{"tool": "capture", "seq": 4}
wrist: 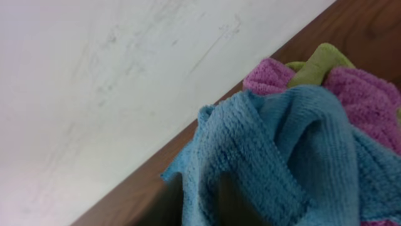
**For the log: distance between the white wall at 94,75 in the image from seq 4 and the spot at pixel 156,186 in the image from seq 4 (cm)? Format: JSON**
{"result_cm": 21.9}

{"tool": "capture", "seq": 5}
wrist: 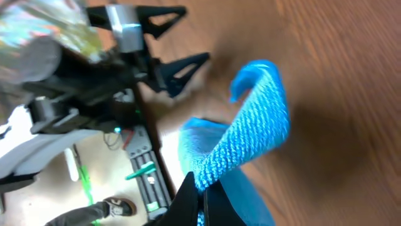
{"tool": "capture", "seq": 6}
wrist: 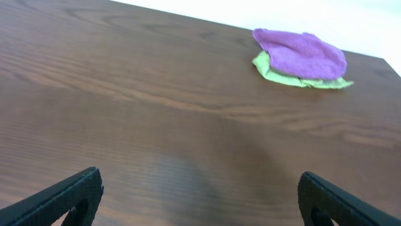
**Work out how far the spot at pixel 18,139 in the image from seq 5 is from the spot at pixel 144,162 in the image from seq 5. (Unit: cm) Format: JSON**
{"result_cm": 23.5}

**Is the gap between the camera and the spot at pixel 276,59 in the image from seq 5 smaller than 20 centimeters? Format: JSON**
{"result": false}

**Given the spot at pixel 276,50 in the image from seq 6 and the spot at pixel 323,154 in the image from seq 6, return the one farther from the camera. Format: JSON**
{"result": "spot at pixel 276,50 in the image from seq 6"}

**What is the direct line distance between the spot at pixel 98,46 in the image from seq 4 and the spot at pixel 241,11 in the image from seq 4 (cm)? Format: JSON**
{"result_cm": 17.9}

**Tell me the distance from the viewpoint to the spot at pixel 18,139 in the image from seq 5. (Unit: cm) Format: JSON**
{"result_cm": 31.2}

